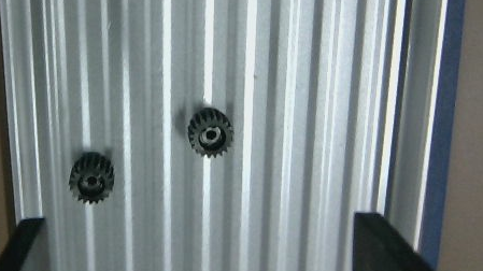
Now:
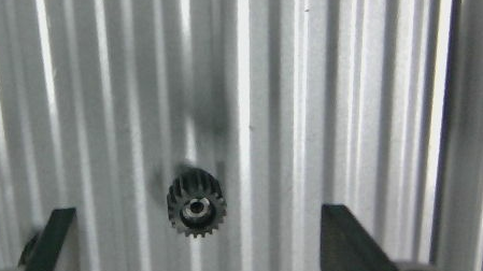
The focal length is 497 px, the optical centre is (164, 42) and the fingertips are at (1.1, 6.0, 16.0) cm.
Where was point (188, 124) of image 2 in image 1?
[207, 71]
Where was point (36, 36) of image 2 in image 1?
out of view
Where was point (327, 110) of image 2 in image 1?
[312, 65]
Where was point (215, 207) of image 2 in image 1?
[225, 133]
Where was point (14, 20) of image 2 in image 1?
out of view
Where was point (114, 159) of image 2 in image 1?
[149, 96]
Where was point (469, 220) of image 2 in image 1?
[416, 159]
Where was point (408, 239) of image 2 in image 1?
[370, 172]
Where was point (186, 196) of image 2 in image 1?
[204, 124]
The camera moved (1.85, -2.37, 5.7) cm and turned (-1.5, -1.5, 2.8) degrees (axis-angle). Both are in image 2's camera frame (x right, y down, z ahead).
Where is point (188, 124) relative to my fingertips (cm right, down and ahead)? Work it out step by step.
In image 1: (207, 71)
Lens distortion: small
Without the rotation = (207, 71) rotated by (1.5, 1.5, -2.8) degrees = (221, 56)
Disparity in y = 56 - 124 = -68 px
Pixels from centre = 56 - 42 = 14 px
Depth = (focal length * move down - pixels from centre * move ahead) / disparity = (497 * (-2.37) - 14 * 5.7) / (-68) = (-1177.89 - 79.8) / (-68) = -1257.69 / (-68) = 18.5 cm
Right of the camera = (x - centre x) * depth / focal length = (188 - 164) * 18.5 / 497 = 0.9 cm
Down from the camera = (y - centre y) * depth / focal length = (124 - 42) * 18.5 / 497 = 3.1 cm
Offset = (right, down, depth) - fingertips = (0.9, 3.1, 18.5) - (1.1, 6.0, 16.0) = (-0.2, -2.9, 2.5) cm
Would closing now pinch that exact spot? no
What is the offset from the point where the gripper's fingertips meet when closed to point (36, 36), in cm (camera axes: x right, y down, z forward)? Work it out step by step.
In image 1: out of view, so can't triangulate
Estimated depth ≈ 17.5 cm
Right of the camera = (x - centre x) * depth / focal length = (36 - 164) * 17.5 / 497 = -4.5 cm
Down from the camera = (y - centre y) * depth / focal length = (36 - 42) * 17.5 / 497 = -0.2 cm
Offset = (right, down, depth) - fingertips = (-4.5, -0.2, 17.5) - (1.1, 6.0, 16.0) = (-5.6, -6.2, 1.5) cm
Would closing now pinch that exact spot? no
